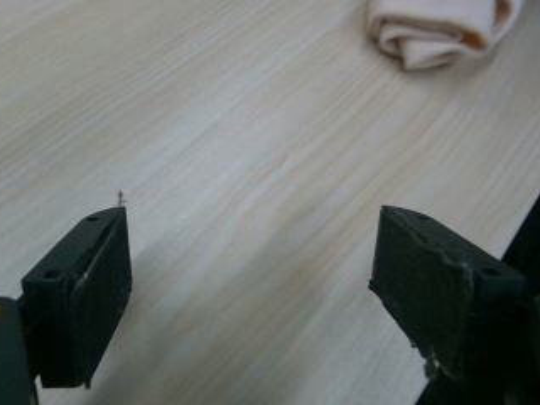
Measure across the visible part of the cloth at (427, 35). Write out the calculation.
True size ≈ 5.7 cm
Opposite edges: (368, 35), (505, 35)
Apparent size = 505 − 368 = 137 px
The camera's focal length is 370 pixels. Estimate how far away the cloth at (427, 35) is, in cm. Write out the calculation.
Depth = focal length × true size ÷ apparent size = 370 × 5.7 ÷ 137 = 15.4 cm
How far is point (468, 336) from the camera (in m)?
0.064
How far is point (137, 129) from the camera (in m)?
0.132
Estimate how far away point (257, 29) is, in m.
0.158
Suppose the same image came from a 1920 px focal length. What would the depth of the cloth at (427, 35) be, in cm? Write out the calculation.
Depth = focal length × true size ÷ apparent size = 1920 × 5.7 ÷ 137 = 79.9 cm
